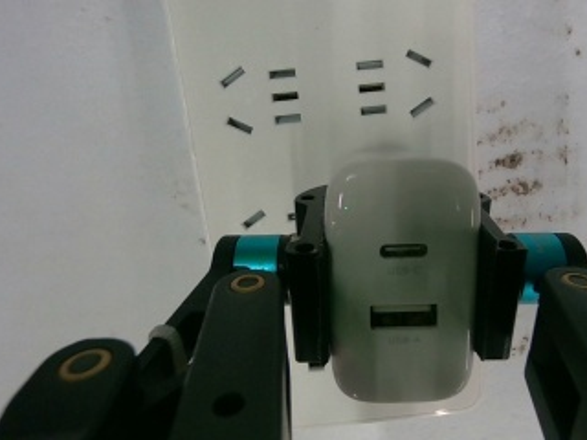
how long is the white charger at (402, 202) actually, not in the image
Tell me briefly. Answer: Maybe 0.054 metres.
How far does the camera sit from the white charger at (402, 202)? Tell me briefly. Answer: Depth: 0.085 metres.
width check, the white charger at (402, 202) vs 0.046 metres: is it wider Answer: no
